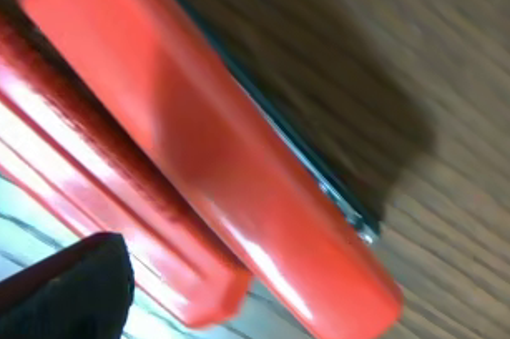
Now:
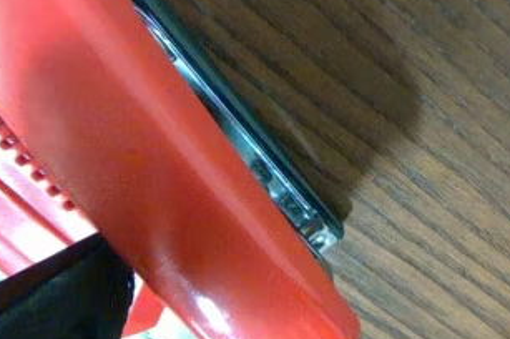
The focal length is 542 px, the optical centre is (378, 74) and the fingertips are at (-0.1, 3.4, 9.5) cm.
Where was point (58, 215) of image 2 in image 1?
[167, 225]
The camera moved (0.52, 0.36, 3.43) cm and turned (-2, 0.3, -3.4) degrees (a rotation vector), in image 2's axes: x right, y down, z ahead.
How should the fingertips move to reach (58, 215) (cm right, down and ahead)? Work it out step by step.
Match in image 1: (167, 225)
Lens distortion: small
Corrected for the turn = (167, 225) rotated by (2, -0.3, 3.4) degrees = (158, 192)
Shift in x = 158 - 58 = 100 px
Pixels from centre = 158 - 378 = -220 px
Depth = (focal length · move right - pixels from centre · move ahead) / shift = (542 · 0.52 - (-220) · 3.43) / 100 = (281.84 - (-754.6)) / 100 = 1036.44 / 100 = 10.4 cm
Right of the camera = (x - centre x) · depth / focal length = (58 - 378) · 10.4 / 542 = -6.1 cm
Down from the camera = (y - centre y) · depth / focal length = (215 - 74) · 10.4 / 542 = 2.7 cm
Offset = (right, down, depth) - fingertips = (-6.1, 2.7, 10.4) - (-0.1, 3.4, 9.5) = (-6.0, -0.7, 0.9) cm
Between the fingers? no
